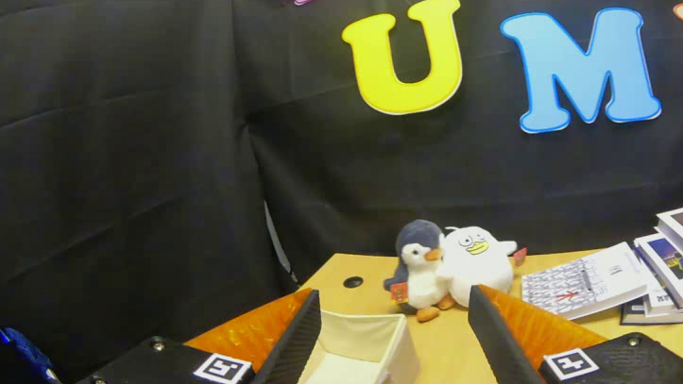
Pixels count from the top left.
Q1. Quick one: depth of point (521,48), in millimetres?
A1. 516 millimetres

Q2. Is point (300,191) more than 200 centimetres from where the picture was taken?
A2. Nope

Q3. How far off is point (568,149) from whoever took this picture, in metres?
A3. 0.543 metres

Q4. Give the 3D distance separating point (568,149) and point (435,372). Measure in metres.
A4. 0.591 metres

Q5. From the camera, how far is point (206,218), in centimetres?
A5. 92.4 centimetres

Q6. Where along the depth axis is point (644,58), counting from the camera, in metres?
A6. 0.349 metres

